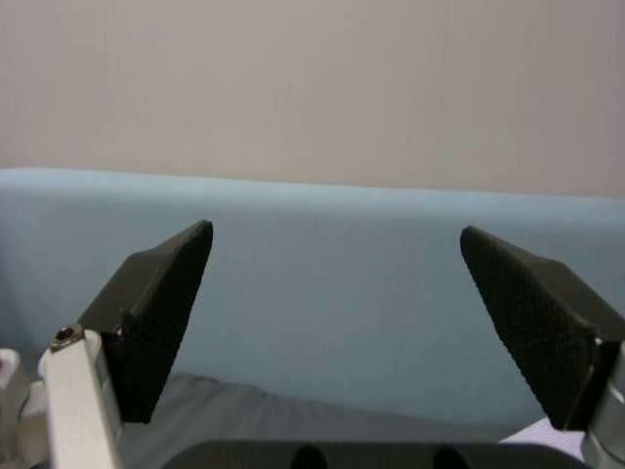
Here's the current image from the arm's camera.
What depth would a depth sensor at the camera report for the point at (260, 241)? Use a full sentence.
By my estimate, the point at (260, 241) is 710 millimeters from the camera.

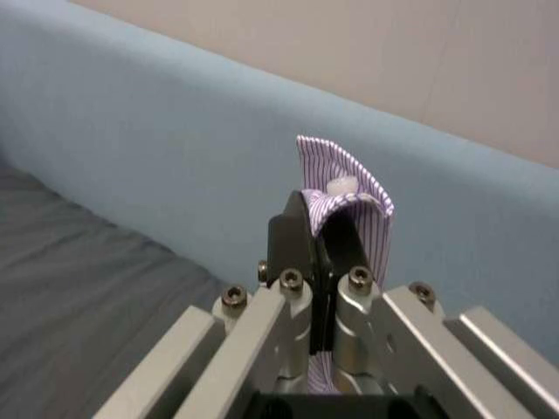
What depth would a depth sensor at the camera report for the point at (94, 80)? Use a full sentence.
By my estimate, the point at (94, 80) is 674 millimeters from the camera.

